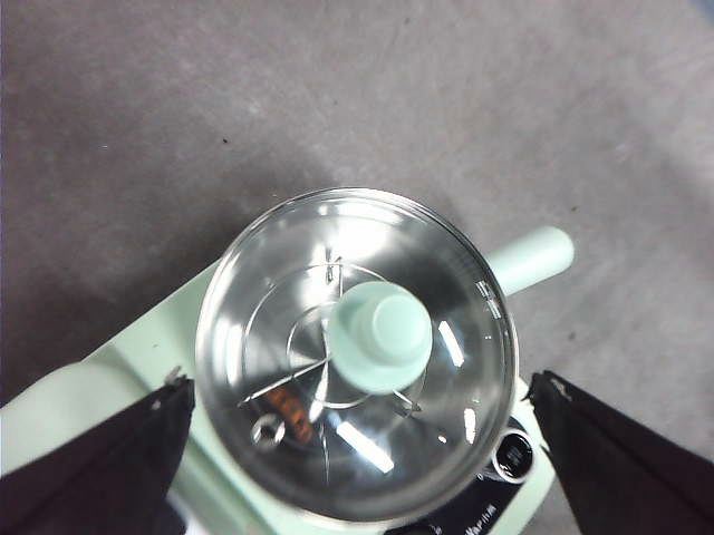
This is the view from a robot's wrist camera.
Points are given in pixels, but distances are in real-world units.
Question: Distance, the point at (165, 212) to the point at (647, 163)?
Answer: I'd say 0.476 meters.

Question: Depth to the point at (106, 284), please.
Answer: Around 0.351 meters.

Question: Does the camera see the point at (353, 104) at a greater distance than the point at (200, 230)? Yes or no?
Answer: Yes

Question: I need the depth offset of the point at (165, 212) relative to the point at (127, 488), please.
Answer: The point at (165, 212) is farther by 0.282 meters.

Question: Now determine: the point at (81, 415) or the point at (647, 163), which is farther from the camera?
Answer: The farther one is the point at (647, 163).

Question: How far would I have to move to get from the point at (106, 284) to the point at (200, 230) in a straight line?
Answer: 0.074 meters

